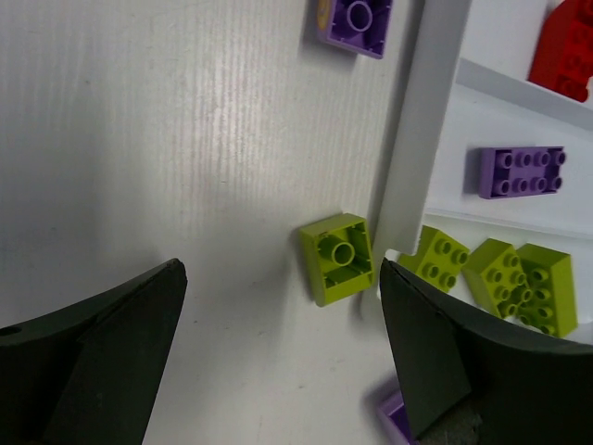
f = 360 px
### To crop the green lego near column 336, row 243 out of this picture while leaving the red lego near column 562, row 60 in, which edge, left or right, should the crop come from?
left

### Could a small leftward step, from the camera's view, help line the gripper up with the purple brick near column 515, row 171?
no

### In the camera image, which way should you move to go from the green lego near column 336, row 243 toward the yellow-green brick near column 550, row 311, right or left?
right

